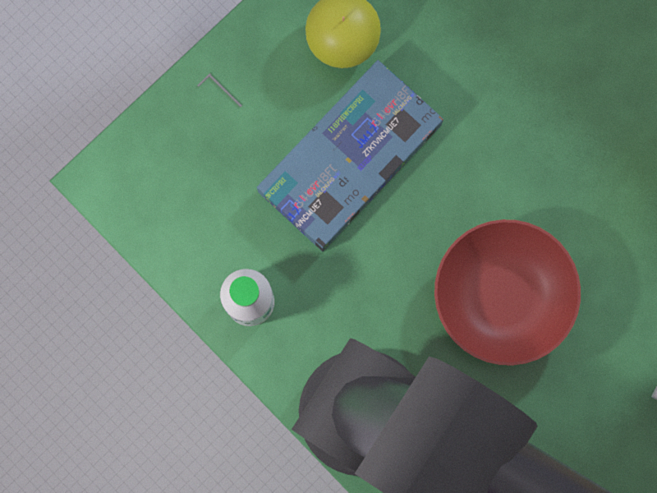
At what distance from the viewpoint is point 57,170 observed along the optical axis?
7.839 feet

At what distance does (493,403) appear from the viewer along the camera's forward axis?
110.6 centimetres

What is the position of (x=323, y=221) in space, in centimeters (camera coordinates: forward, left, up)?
(155.9, 0.6, 2.7)

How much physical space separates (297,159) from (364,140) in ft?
0.245

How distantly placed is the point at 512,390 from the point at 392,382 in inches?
10.43

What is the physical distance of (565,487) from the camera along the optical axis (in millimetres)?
1137

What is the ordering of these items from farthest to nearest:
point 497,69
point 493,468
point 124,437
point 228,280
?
point 124,437 > point 497,69 > point 228,280 > point 493,468

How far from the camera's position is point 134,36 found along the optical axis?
7.938 ft

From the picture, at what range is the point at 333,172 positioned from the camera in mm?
1566

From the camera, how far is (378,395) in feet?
4.229

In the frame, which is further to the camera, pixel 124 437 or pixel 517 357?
pixel 124 437

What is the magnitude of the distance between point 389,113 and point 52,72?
39.27 inches

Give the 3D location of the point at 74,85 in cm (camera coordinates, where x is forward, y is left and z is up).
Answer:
(240.8, 42.0, 26.5)

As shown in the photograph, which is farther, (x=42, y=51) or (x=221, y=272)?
(x=42, y=51)

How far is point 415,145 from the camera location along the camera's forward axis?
1570 millimetres

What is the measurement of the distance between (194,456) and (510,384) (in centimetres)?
88.0

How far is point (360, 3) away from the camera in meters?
1.560
